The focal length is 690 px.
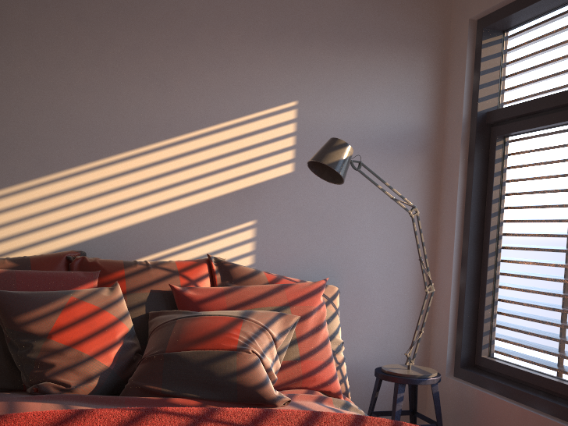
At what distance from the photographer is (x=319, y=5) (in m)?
3.80

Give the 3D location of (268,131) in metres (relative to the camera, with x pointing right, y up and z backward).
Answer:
(-0.08, 0.43, -3.71)

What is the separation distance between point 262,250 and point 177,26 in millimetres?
1217

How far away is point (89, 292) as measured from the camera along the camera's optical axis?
289cm

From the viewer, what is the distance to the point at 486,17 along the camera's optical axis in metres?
3.77

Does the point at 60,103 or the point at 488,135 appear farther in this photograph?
the point at 488,135

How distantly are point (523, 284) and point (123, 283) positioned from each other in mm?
1966

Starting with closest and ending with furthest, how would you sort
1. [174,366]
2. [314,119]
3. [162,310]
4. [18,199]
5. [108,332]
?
[174,366] < [108,332] < [162,310] < [18,199] < [314,119]

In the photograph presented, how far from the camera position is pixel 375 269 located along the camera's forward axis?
3.88 meters

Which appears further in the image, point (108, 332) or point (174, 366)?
point (108, 332)

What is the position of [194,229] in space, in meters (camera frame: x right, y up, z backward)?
(-0.46, -0.09, -3.58)

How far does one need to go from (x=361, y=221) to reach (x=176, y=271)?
3.72 feet

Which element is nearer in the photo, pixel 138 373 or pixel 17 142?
pixel 138 373

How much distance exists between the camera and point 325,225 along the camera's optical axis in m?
3.79

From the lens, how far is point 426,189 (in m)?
3.97

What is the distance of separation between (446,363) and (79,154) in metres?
2.24

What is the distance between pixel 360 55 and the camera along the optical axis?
3865 millimetres

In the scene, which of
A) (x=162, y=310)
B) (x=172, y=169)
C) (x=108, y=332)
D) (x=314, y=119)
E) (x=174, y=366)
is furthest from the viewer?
(x=314, y=119)

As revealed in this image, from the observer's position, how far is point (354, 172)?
3.85 m

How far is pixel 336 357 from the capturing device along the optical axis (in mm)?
3281

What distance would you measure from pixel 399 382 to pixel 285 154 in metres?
1.33

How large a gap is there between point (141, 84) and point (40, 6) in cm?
59

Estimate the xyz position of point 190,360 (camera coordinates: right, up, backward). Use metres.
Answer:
(-0.35, -0.55, -2.52)
